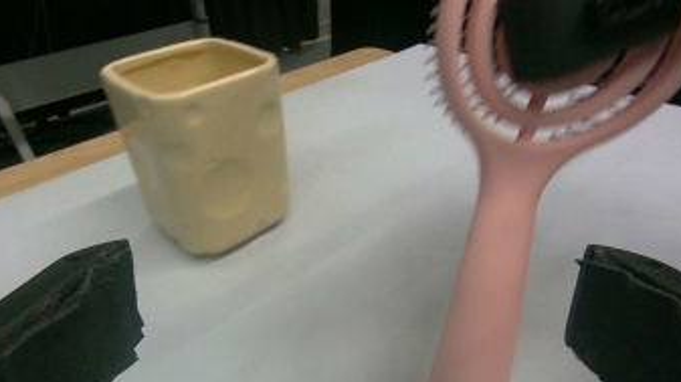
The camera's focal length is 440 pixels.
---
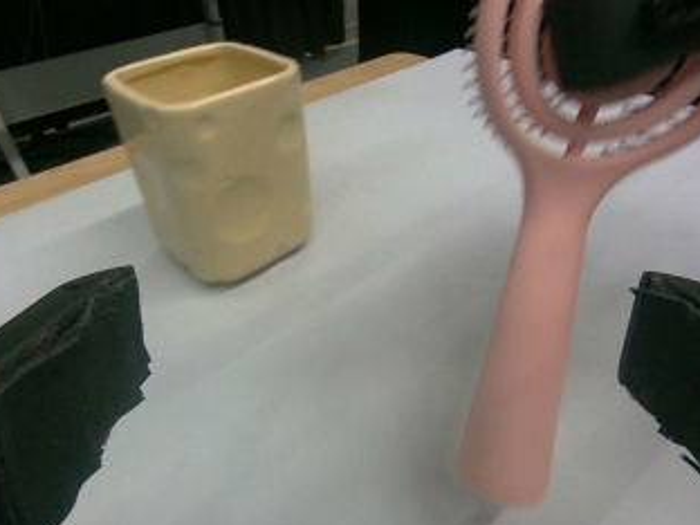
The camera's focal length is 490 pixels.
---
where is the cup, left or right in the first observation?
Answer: Left
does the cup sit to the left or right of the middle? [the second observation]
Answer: Left
